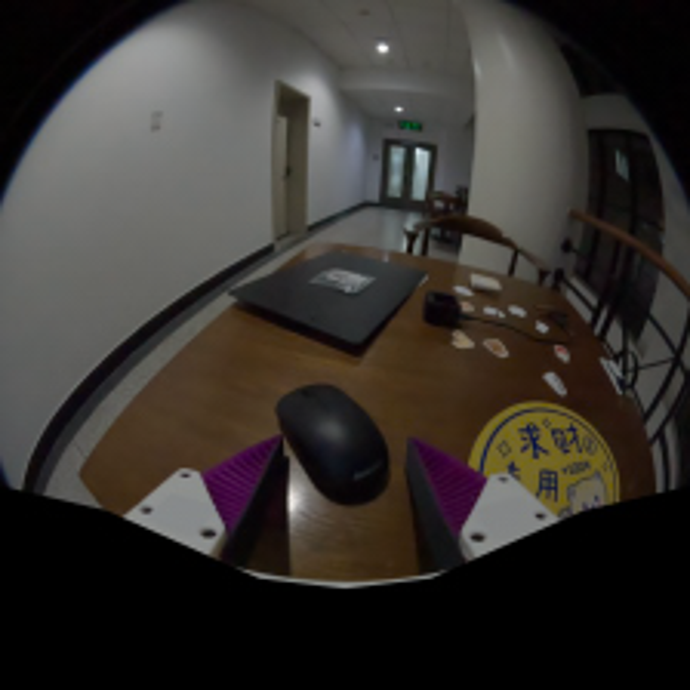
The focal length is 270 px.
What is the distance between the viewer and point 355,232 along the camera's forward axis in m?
4.02

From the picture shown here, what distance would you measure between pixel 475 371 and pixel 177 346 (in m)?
1.73

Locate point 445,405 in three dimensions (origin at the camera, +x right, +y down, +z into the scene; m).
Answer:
(0.097, 0.060, 0.247)

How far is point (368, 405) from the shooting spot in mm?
245

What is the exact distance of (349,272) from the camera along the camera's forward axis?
47.7cm

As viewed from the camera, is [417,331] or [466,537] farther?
[417,331]

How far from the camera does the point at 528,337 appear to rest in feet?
1.18

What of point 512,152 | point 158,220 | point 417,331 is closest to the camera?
point 417,331

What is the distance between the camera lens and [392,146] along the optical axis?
543.7cm

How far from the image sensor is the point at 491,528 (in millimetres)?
66

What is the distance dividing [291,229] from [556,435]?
3.94m

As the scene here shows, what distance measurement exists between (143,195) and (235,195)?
104.4cm

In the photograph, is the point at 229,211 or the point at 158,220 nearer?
the point at 158,220

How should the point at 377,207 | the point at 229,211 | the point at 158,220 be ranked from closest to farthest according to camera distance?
the point at 158,220 < the point at 229,211 < the point at 377,207

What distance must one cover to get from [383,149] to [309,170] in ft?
12.38

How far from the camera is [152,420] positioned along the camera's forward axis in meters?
0.20

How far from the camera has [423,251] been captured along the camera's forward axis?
1.27 m

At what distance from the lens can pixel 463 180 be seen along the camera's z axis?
5140 millimetres

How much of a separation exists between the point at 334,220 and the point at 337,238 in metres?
1.40

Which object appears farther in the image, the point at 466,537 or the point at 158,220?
the point at 158,220

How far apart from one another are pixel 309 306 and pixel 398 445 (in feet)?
0.74

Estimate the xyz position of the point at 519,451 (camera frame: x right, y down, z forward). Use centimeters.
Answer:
(16.0, 9.9, 19.6)

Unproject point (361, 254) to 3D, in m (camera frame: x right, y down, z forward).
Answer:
(0.038, -0.210, 0.605)
